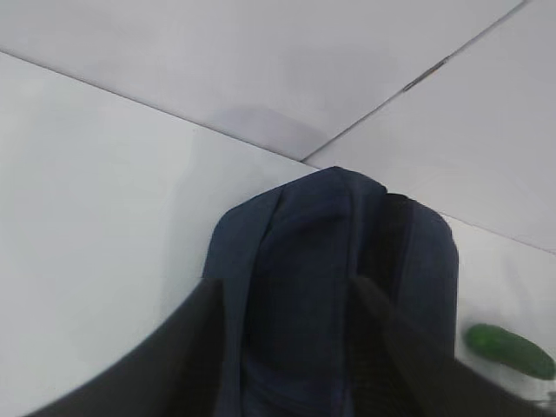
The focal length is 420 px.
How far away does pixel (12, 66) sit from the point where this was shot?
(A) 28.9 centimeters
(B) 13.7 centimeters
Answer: A
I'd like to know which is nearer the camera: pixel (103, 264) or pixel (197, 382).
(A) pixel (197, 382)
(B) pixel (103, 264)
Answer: A
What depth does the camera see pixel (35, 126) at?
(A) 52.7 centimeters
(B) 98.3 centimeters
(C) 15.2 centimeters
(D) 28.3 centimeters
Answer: D
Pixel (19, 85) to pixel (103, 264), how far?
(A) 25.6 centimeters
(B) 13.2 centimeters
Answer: B
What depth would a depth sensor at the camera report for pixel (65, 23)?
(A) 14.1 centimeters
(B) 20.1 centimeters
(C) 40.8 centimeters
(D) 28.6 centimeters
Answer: D
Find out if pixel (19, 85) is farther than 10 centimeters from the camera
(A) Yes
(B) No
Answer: A
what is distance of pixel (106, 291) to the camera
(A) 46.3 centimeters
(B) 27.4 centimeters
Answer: B
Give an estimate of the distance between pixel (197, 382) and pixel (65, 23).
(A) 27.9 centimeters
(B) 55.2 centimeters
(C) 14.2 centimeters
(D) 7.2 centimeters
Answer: A
